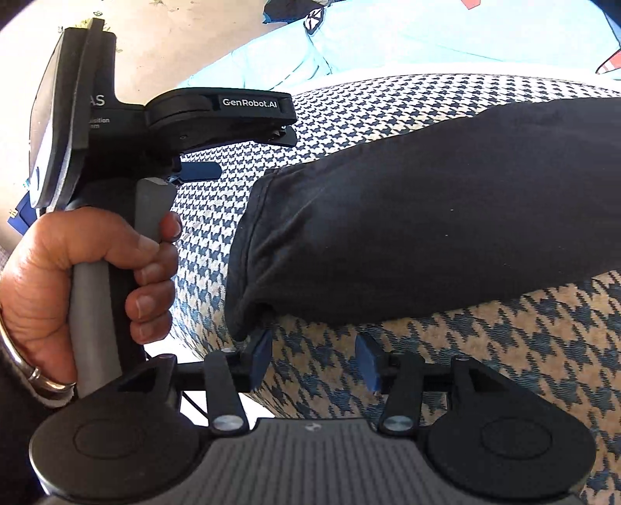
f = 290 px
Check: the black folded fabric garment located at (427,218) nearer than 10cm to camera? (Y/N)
N
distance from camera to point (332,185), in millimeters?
275mm
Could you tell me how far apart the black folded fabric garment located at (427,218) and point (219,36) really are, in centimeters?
229.2cm
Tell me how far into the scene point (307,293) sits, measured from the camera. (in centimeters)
20.2cm
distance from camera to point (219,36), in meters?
1.538m
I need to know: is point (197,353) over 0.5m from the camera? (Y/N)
N
